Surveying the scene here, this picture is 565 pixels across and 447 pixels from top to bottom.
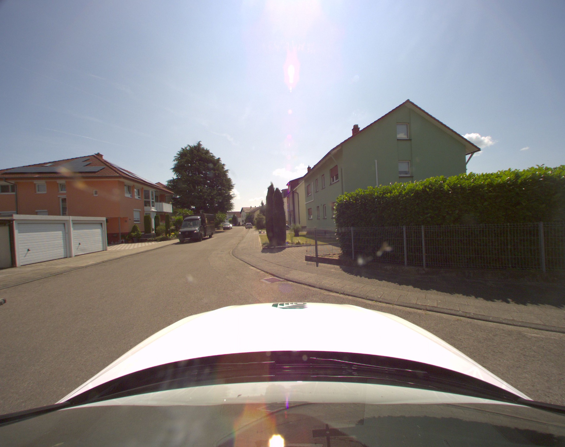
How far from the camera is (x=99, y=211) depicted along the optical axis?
2172 cm

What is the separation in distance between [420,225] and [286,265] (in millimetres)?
4271

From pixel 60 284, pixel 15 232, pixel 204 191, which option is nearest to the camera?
pixel 60 284

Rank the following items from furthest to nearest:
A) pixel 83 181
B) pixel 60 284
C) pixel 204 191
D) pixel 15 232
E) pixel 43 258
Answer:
pixel 204 191
pixel 83 181
pixel 43 258
pixel 15 232
pixel 60 284

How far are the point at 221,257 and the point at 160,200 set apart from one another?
27850 mm

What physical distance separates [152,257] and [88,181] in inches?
675

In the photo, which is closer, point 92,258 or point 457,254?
point 457,254

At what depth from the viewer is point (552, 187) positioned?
462 cm

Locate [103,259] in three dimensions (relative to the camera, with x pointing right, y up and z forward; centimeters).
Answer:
(-1037, -207, 1198)

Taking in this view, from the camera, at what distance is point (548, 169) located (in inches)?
189

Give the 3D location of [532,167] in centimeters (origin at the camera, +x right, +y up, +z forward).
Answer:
(607, 132, 522)

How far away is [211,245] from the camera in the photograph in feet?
53.4

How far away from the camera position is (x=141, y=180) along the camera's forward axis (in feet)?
86.0

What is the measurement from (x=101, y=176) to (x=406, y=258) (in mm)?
26913

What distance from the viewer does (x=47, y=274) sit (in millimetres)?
8344

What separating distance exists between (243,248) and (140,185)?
63.1 ft

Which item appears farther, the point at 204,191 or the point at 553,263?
the point at 204,191

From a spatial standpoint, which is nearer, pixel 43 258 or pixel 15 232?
pixel 15 232

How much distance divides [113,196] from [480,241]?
28.3 m

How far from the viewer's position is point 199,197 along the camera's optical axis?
3962 centimetres

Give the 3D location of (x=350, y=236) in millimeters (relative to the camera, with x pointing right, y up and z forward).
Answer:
(2145, -489, 7120)

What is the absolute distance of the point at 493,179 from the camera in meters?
4.99

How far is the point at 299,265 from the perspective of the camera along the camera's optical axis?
7.36 meters
